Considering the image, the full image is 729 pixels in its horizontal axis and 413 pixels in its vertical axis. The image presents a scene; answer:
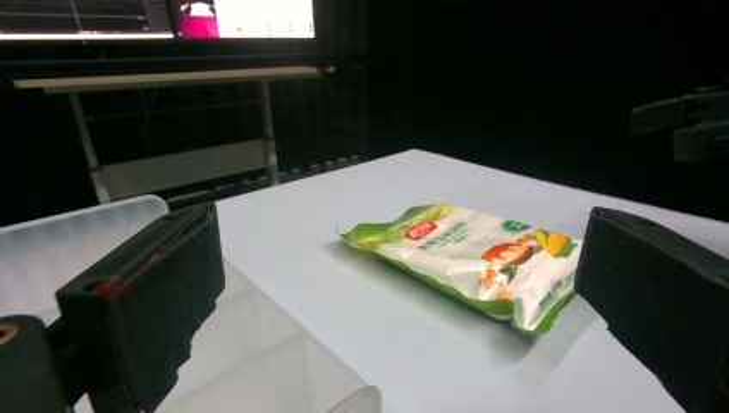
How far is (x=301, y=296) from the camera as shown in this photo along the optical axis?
31.5cm

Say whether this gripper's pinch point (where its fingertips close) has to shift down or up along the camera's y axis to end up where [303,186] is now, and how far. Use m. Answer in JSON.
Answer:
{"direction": "up", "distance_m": 0.036}

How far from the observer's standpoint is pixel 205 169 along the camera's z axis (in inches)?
70.87

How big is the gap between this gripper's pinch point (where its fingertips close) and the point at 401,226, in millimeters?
293

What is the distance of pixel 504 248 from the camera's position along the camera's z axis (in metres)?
0.313

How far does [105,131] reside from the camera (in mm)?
1672

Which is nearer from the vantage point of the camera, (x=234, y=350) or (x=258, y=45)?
(x=234, y=350)

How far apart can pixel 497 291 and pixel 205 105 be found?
1.986 m

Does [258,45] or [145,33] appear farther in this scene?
[258,45]

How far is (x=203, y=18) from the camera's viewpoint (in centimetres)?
163.7

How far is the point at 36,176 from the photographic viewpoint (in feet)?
5.248

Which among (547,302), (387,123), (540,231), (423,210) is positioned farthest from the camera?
(387,123)

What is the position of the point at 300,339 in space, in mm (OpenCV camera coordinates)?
(-32, 68, 188)

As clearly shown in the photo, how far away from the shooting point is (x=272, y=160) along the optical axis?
75.88 inches

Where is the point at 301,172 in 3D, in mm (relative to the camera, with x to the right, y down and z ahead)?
(-435, -235, 2657)

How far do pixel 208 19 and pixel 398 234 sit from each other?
169.7 centimetres

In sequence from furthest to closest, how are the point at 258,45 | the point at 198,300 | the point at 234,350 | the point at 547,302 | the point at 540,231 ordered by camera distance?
the point at 258,45
the point at 540,231
the point at 547,302
the point at 234,350
the point at 198,300

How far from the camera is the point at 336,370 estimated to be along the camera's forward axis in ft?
0.588

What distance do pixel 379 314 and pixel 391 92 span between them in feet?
4.542

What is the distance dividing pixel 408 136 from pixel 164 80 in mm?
894

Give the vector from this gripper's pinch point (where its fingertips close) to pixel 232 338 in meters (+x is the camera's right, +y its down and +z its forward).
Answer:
(-0.090, 0.074, 0.114)

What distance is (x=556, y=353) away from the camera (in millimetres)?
256

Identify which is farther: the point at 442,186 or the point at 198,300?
the point at 442,186

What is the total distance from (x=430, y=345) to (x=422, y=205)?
25.7cm

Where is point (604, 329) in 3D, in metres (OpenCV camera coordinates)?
(0.182, 0.093, 0.278)

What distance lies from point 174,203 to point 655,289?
2340 mm

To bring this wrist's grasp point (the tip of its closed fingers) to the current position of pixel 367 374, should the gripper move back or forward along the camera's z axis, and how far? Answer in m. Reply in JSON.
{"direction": "forward", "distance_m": 0.127}
